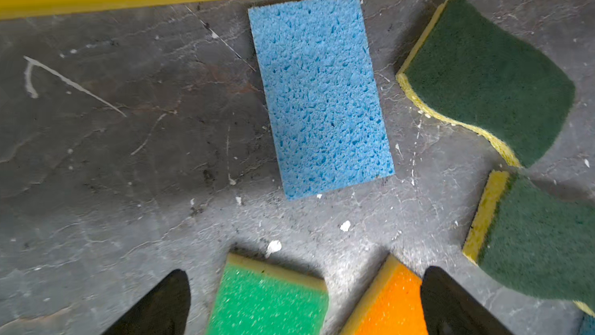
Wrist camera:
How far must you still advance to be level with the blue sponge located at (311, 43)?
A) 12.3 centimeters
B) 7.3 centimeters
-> A) 12.3 centimeters
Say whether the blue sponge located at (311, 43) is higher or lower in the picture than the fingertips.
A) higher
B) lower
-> A) higher
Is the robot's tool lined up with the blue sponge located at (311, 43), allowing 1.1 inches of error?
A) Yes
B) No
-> B) No
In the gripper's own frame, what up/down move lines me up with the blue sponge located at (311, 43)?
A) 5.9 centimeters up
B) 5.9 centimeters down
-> A) 5.9 centimeters up
